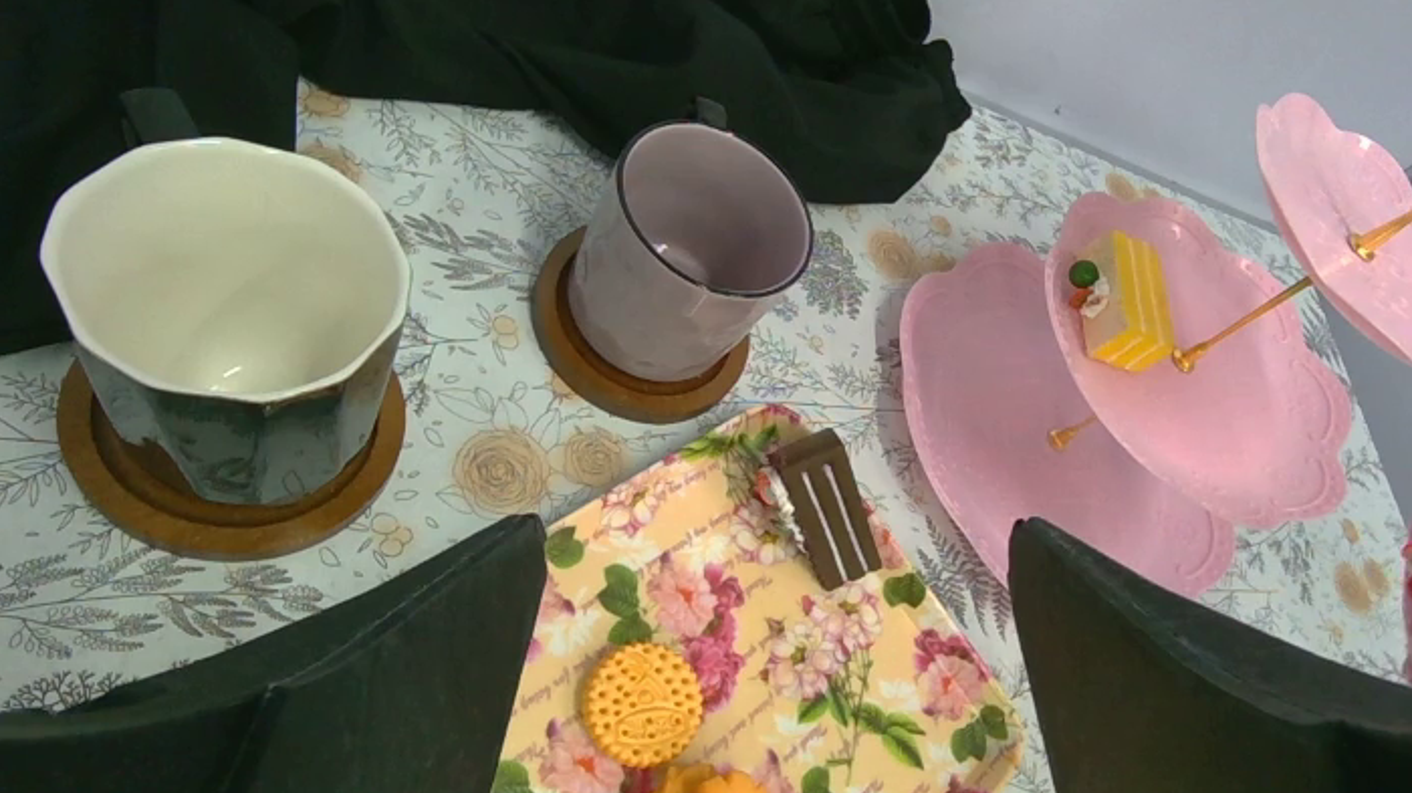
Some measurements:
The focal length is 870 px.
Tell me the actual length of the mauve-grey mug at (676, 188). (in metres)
0.114 m
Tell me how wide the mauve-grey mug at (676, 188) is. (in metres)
0.080 m
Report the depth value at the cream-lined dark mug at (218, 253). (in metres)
0.271 m
